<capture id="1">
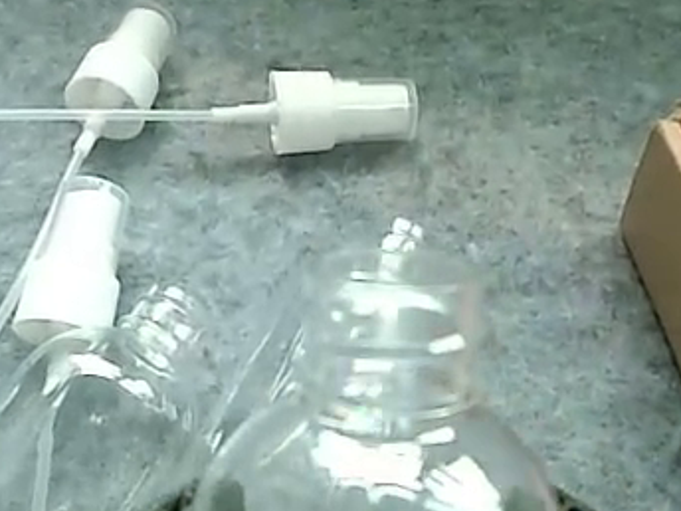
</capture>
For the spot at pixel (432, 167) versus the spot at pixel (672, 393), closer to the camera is the spot at pixel (672, 393).
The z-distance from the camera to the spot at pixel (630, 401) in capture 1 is 217 mm.
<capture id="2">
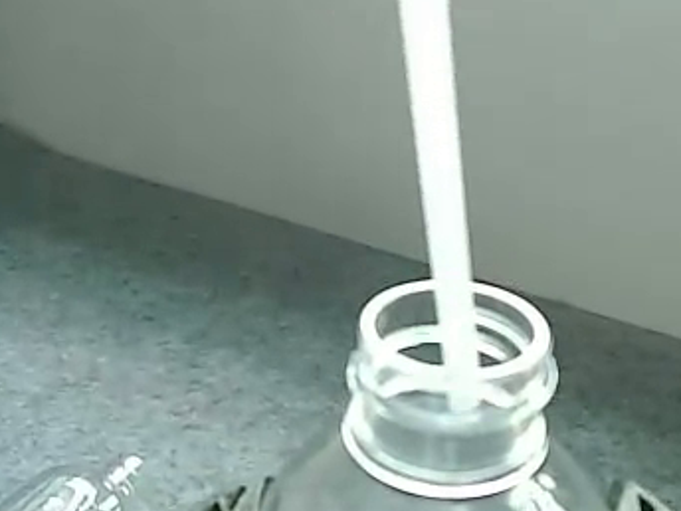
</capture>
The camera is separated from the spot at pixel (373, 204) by 546 mm.
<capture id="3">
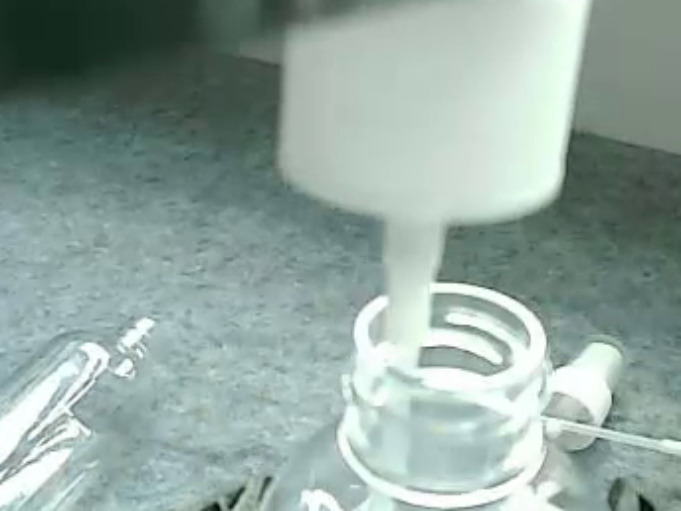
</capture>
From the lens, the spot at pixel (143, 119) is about 507 mm away.
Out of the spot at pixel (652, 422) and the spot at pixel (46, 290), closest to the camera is the spot at pixel (652, 422).
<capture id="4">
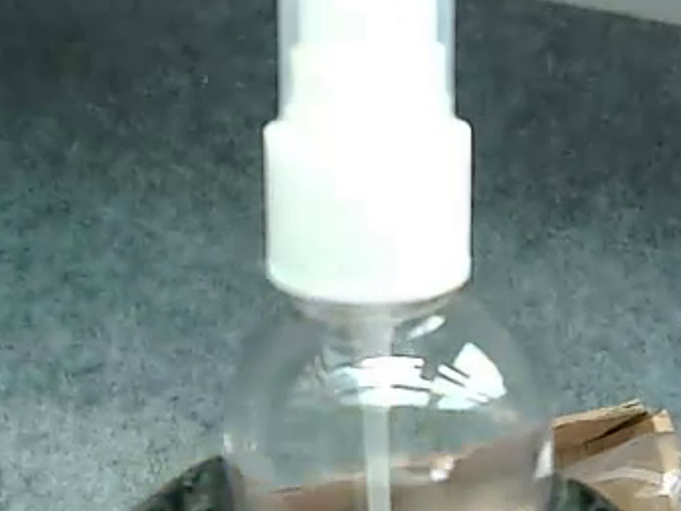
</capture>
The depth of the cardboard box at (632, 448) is 251 mm.
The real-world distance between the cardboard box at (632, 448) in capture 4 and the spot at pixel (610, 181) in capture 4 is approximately 130 mm.
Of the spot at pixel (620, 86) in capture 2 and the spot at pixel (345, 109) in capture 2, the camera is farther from the spot at pixel (345, 109) in capture 2.
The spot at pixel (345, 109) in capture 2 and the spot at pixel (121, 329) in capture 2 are 188 mm apart.
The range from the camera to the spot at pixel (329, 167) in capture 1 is 262 mm.
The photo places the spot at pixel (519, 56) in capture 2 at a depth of 465 mm.
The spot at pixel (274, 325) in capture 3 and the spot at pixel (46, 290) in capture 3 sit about 100 mm from each other.
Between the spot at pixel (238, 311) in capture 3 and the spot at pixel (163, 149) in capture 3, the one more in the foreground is the spot at pixel (238, 311) in capture 3.
